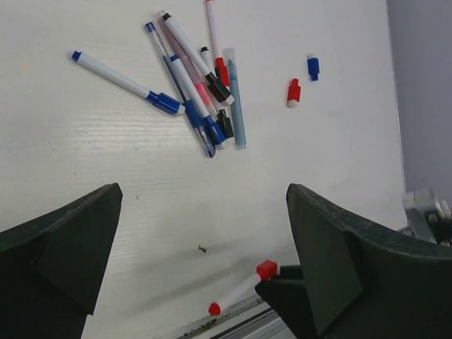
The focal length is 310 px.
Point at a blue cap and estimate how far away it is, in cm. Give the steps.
Position in the image: (165, 103)
Edges: (149, 95), (183, 112)
Apparent size = √((183 - 149)² + (112 - 95)²) = 38 px
Real size ≈ 3.7 cm
Depth = focal length · real size / apparent size = 310 · 3.7 / 38 = 30.2 cm
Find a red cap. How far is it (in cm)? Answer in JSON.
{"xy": [214, 311], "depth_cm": 30.9}
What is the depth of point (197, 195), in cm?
32.3
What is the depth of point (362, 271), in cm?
7.6
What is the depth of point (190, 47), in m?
0.307
